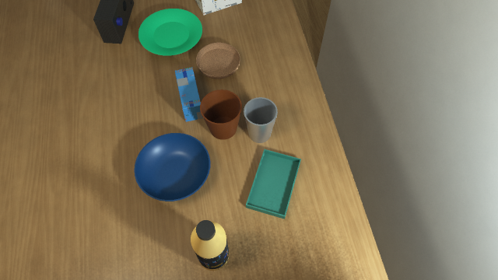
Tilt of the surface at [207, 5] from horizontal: 90 deg
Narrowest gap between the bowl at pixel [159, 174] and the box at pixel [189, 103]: 52 mm
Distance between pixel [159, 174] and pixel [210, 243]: 266 mm
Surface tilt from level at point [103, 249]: 0 deg
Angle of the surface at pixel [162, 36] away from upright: 90 deg
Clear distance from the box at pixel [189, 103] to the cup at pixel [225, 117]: 14 mm
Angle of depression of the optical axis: 61 deg
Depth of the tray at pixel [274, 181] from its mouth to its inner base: 14 mm
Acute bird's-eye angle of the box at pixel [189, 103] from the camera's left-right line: 76 deg
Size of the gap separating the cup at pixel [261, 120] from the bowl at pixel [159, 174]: 99 mm
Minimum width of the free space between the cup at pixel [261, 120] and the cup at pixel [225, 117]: 6 mm
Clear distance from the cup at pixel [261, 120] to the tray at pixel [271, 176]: 22 mm
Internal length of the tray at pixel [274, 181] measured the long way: 129 mm
